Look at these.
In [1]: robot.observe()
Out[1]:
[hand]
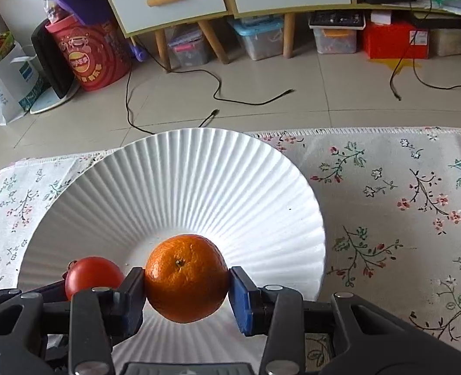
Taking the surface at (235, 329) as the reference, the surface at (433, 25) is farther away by 62.9 cm.
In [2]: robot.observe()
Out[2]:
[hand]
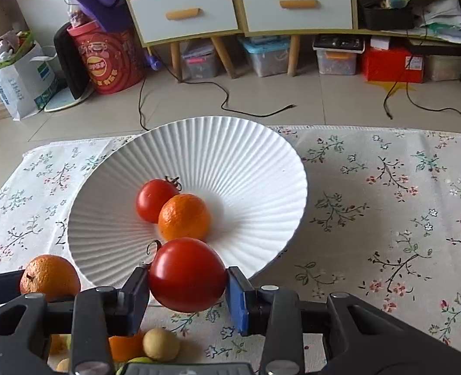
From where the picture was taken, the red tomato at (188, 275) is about 12.6 cm away.
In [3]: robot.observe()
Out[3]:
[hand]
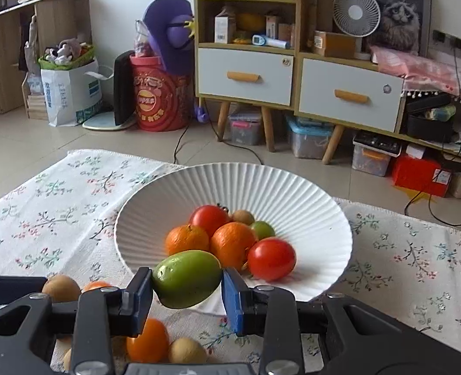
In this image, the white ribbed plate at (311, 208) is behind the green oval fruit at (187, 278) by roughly 18.7 cm.
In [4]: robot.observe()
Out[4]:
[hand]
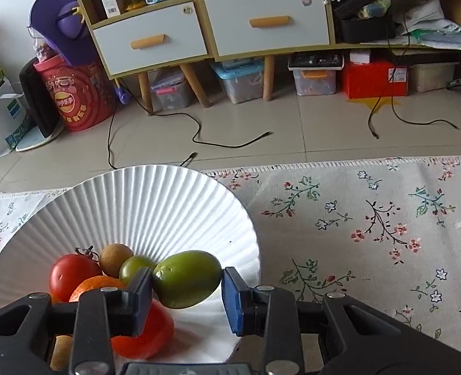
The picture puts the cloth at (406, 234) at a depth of 21.1 cm.
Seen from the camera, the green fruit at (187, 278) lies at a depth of 12.9 cm.
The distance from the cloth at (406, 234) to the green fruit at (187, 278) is 17.0 cm.
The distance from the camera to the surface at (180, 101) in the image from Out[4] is 113.4 cm.
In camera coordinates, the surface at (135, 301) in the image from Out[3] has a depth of 9.5 cm.
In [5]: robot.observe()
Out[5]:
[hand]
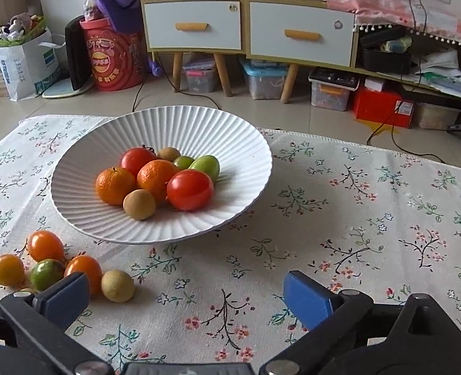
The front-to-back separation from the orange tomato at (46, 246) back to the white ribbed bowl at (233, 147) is 9.2 cm.
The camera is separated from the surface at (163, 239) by 21.5 cm.
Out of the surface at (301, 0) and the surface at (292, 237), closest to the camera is the surface at (292, 237).
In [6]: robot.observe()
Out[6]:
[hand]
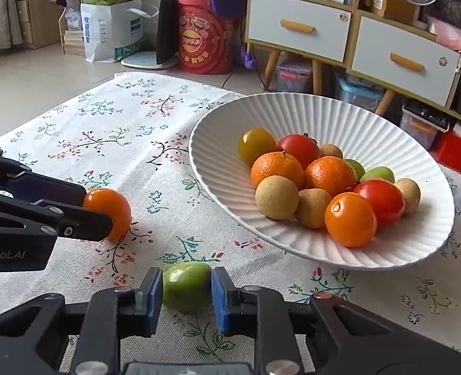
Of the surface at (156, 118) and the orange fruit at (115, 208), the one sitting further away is the surface at (156, 118).
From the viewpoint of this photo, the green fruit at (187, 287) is 15.9 cm away.
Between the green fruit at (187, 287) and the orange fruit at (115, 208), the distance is 6.8 cm.
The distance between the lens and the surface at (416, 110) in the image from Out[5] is 106.8 cm.
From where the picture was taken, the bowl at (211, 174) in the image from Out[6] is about 20.9 cm away.
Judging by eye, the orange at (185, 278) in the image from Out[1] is 12.2 cm from the camera.
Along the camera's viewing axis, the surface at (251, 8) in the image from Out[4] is 85.3 cm out.
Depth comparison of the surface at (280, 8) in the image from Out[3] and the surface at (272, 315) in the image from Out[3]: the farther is the surface at (280, 8) in the image from Out[3].
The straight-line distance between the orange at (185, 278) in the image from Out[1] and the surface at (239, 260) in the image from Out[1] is 7.9 cm.
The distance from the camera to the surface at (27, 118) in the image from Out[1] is 124.4 cm.
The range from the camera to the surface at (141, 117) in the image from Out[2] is 109.1 cm.
